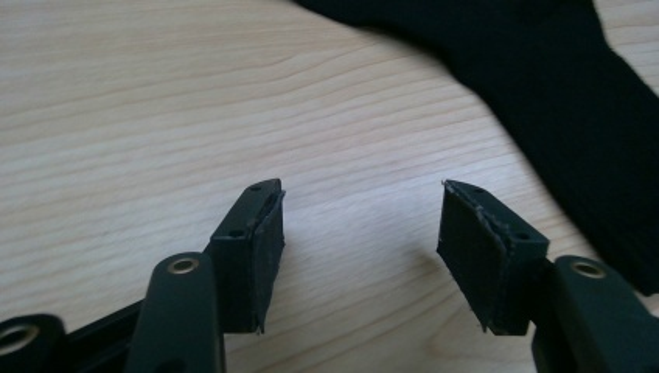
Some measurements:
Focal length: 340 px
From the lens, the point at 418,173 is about 12.8 centimetres away.
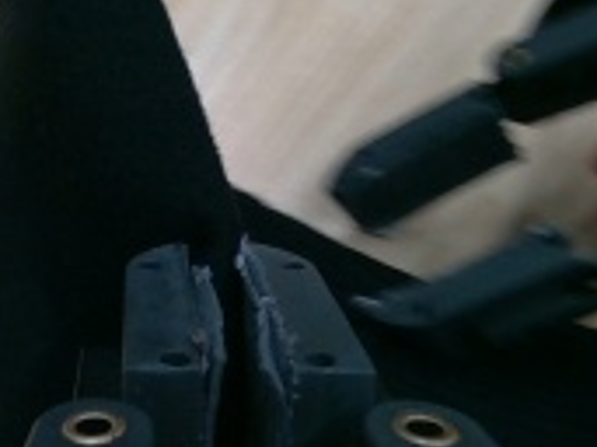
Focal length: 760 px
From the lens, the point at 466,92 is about 18.1 centimetres away.
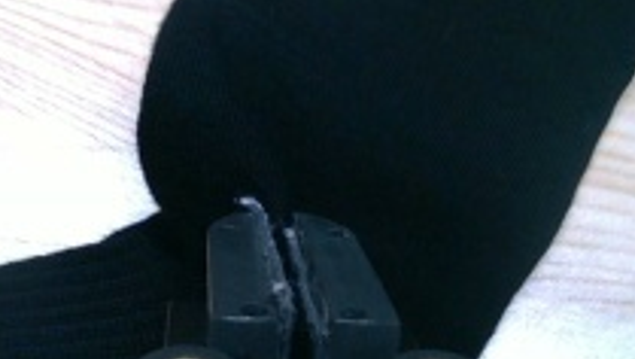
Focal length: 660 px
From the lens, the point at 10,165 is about 12.3 centimetres away.
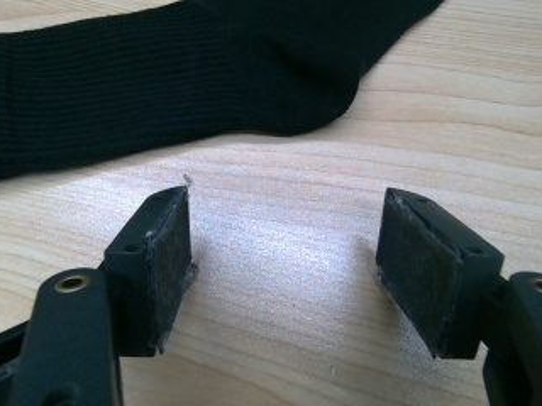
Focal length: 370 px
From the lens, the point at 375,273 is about 10.6 centimetres away.
